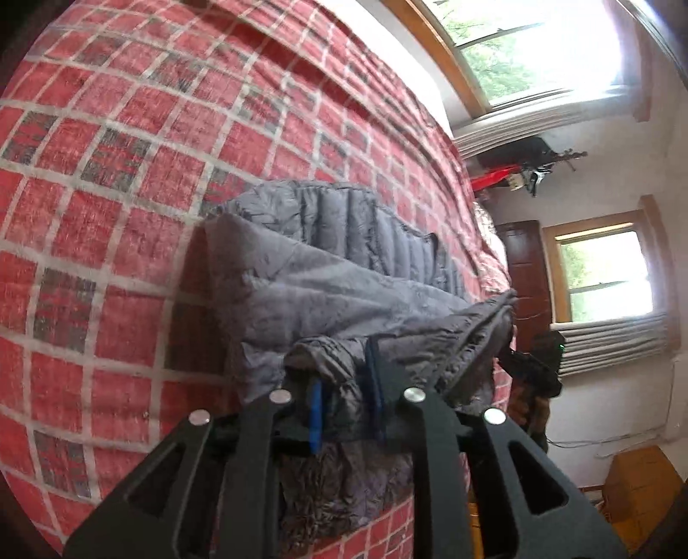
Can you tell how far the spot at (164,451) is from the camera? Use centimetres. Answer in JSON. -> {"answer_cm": 4.9}
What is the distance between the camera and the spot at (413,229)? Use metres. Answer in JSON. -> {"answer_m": 0.372}
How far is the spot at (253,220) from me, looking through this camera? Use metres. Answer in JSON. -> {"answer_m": 0.173}
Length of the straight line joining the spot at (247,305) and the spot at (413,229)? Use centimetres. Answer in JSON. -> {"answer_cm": 30.0}
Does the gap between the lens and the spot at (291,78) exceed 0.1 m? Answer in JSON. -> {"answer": true}
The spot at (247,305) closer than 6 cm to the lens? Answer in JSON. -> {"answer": false}
